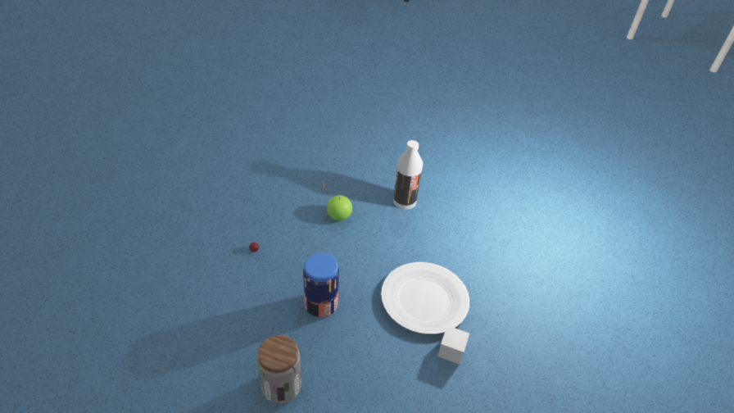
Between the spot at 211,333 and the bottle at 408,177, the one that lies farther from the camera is the bottle at 408,177.
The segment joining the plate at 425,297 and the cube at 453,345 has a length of 17 cm.
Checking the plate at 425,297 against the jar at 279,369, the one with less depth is the jar.
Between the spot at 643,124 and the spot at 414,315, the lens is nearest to the spot at 414,315.
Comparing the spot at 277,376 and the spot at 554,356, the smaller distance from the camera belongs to the spot at 277,376.
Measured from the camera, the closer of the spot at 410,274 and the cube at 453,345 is the cube at 453,345.
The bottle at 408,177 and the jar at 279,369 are 66 cm apart.
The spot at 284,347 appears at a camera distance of 106 cm.
